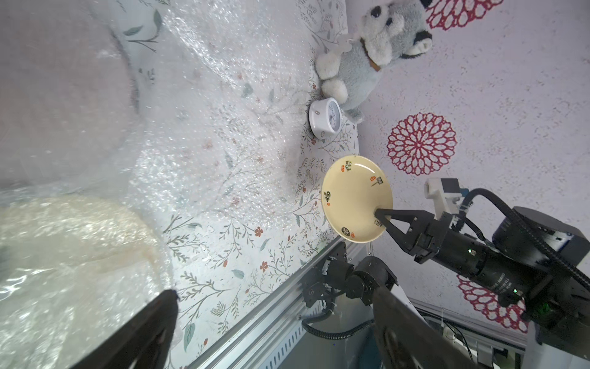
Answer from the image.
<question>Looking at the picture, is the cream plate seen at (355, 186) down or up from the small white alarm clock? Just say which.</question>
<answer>Down</answer>
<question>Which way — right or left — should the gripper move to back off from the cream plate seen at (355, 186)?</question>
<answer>Left</answer>
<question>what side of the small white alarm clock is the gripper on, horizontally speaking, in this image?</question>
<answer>Left</answer>
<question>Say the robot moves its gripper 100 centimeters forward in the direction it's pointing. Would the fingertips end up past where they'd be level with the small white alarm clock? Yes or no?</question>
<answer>Yes</answer>
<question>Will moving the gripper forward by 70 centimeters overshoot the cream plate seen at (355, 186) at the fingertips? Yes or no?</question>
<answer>Yes</answer>
